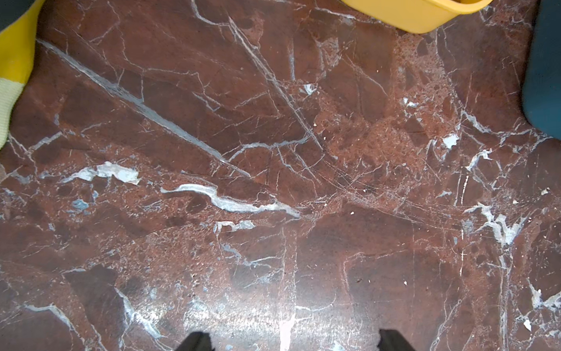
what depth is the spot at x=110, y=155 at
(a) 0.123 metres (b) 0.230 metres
b
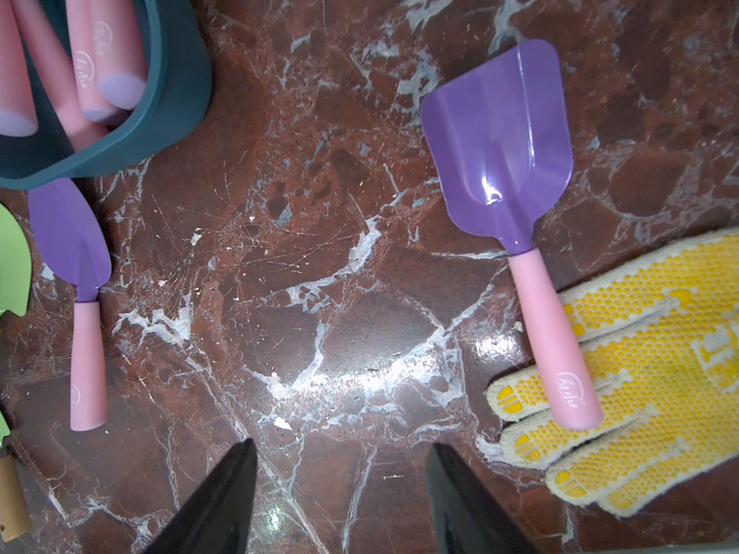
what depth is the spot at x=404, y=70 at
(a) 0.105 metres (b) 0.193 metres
b
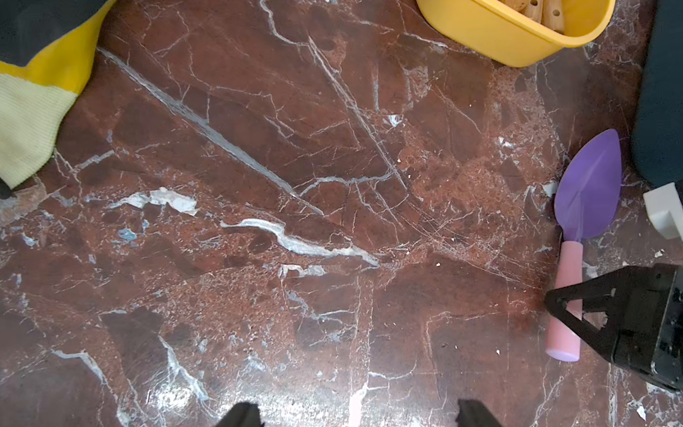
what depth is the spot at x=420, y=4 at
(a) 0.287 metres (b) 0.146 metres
a
